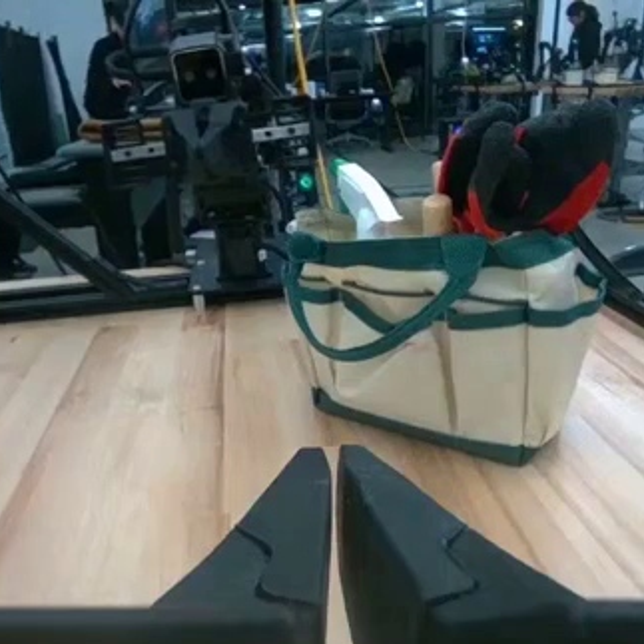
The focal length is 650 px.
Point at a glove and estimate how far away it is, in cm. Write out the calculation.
Location: (545, 160)
Opposite edges: (474, 174), (611, 165)
Size in the image = √((611 − 474)² + (174 − 165)²) = 137 px
Physical size ≈ 7.1 cm
Distance = focal length × physical size / size in the image = 650 × 7.1 / 137 = 33.7 cm
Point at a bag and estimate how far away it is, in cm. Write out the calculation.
Location: (443, 320)
Opposite edges: (310, 348), (587, 348)
Size in the image = 587 − 310 = 277 px
Physical size ≈ 17.2 cm
Distance = focal length × physical size / size in the image = 650 × 17.2 / 277 = 40.4 cm
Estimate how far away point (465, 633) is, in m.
0.054
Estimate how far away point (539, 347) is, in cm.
36.9
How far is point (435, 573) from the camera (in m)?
0.065
